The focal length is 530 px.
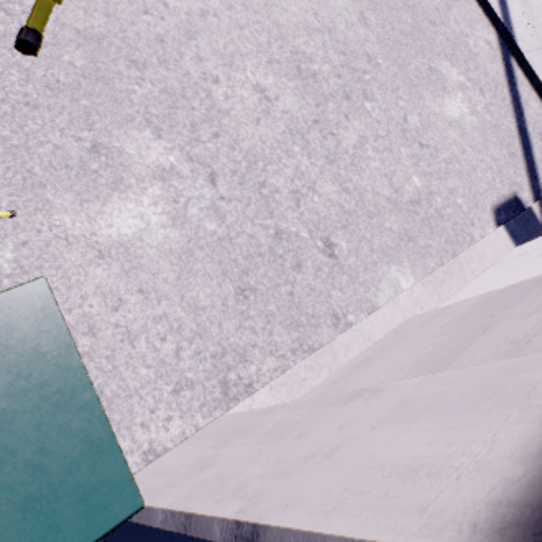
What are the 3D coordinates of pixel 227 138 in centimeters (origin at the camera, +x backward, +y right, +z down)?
(-457, -39, -120)

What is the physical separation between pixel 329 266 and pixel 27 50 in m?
3.60

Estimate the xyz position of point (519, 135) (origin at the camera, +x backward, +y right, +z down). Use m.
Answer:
(-7.18, 3.48, -1.93)

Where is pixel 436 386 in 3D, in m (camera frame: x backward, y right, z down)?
(-2.02, 0.61, 0.41)

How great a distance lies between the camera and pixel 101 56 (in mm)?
4146

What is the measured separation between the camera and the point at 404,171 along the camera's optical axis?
5667 mm

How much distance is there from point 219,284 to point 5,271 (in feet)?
4.90

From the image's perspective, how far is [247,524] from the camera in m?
1.76

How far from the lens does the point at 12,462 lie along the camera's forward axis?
5.79ft

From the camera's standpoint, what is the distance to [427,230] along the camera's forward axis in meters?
5.55

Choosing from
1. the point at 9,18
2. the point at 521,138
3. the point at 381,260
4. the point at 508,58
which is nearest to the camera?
the point at 9,18

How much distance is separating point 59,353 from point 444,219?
15.6 feet

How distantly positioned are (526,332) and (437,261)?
2.73 m

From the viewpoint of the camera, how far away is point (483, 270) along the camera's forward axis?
5.73 m

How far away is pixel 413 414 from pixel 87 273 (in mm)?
2505

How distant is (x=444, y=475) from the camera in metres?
1.38

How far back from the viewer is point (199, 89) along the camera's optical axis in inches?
180

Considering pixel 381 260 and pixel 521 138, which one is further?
pixel 521 138

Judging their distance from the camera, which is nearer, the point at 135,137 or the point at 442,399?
the point at 442,399

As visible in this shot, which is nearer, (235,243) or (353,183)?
(235,243)

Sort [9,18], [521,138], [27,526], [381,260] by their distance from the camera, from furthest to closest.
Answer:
[521,138] > [381,260] > [9,18] > [27,526]

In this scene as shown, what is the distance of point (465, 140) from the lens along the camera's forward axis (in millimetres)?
6459

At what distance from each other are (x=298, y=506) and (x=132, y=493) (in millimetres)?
611
